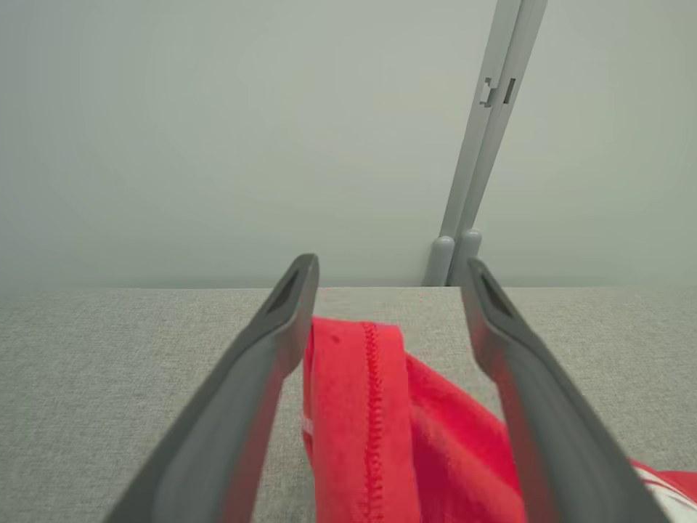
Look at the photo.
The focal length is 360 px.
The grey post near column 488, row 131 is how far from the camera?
Somewhere near 50.8 centimeters.
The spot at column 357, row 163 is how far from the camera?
Somewhere near 51.4 centimeters.
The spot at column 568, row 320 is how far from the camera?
Somewhere near 29.5 centimeters.
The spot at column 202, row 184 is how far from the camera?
Somewhere near 51.7 centimeters.
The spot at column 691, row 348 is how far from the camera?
Somewhere near 27.2 centimeters.
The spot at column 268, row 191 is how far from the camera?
Somewhere near 53.2 centimeters.
